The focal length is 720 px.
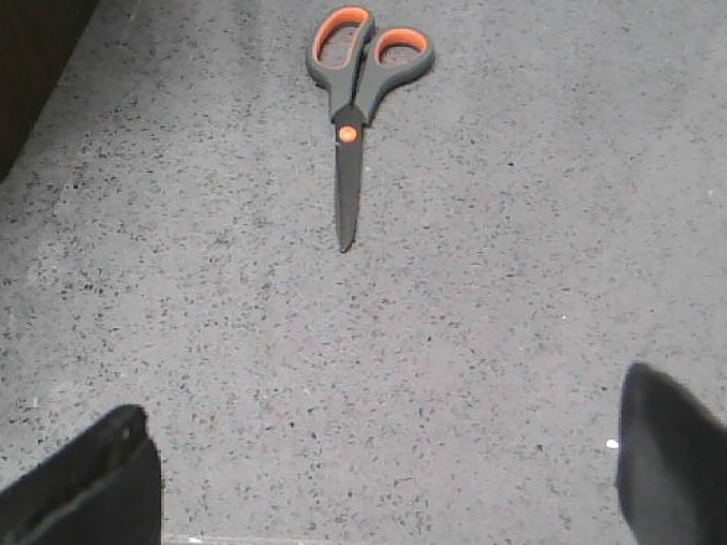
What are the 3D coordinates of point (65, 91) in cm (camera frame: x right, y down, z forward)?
(-16.8, -10.2, 41.1)

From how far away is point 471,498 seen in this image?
290 mm

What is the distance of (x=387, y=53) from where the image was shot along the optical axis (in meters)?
0.458

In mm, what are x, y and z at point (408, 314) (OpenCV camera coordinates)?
(21, 20, 340)

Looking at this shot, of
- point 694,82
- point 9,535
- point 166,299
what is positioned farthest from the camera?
point 694,82

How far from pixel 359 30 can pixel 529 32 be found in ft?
0.397

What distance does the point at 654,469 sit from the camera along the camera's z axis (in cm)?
10.3

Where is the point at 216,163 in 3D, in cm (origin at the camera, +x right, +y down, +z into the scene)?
(-7.9, -5.9, 38.9)

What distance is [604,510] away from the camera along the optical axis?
29.2cm

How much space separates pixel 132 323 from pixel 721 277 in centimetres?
29.0

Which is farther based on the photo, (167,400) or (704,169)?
(704,169)

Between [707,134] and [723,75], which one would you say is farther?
[723,75]

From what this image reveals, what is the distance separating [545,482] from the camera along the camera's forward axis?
296 millimetres

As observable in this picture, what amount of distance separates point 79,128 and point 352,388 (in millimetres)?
213

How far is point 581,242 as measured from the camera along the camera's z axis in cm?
37.5

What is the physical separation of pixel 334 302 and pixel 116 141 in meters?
0.155

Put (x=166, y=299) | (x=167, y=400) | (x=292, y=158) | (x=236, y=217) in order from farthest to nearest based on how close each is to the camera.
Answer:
1. (x=292, y=158)
2. (x=236, y=217)
3. (x=166, y=299)
4. (x=167, y=400)

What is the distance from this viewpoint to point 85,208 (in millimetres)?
362

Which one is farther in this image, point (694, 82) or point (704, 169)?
point (694, 82)

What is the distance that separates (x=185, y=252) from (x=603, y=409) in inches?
8.12

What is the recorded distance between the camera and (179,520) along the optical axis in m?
0.278

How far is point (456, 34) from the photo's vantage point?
47.9 cm

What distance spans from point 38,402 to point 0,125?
0.144m
